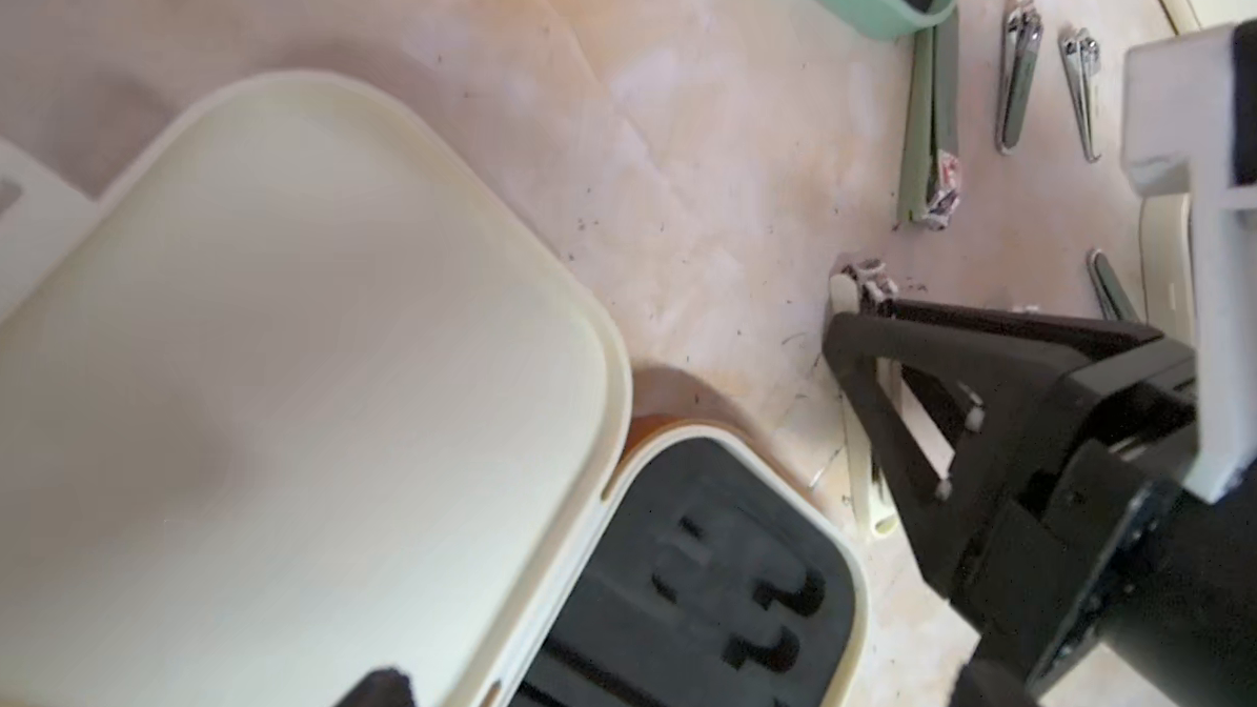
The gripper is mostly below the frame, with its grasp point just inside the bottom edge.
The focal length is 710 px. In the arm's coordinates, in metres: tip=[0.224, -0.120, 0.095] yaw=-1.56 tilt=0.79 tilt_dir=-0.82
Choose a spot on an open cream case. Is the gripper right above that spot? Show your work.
Open cream case: pixel (271, 443)
Where the gripper would land: (454, 544)
Gap right in the image ≈ -0.037 m
Gap up in the image ≈ 0.025 m
Image right, in the arm's axes = (cos(yaw), sin(yaw)) = (cos(-1.56), sin(-1.56)) = (0.011, -1.000)
Image up, in the arm's axes = (-sin(yaw), cos(yaw)) = (1.000, 0.011)
Move = gap right × image right + gap up × image up = -0.037 × (0.011, -1.000) + 0.025 × (1.000, 0.011) = (0.025, 0.037) m
New position = tip + move = (0.224, -0.120) + (0.025, 0.037) = (0.249, -0.083) m
Length of the move = √(0.025² + 0.037²) = 0.045 m
Lined up (within 0.02 m)? 0.045 ≥ 0.02, so no
